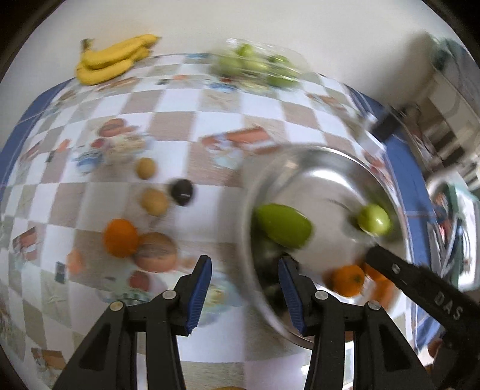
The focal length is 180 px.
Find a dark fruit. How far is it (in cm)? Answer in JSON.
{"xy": [181, 192], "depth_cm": 17.1}
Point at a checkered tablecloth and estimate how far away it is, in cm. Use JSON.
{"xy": [180, 99], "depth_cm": 24.2}
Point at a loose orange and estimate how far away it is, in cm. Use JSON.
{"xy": [120, 238], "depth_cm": 13.6}
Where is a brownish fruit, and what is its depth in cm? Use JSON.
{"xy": [154, 201], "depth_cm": 16.1}
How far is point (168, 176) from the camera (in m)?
0.194
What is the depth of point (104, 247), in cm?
15.3
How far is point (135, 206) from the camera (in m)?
0.176
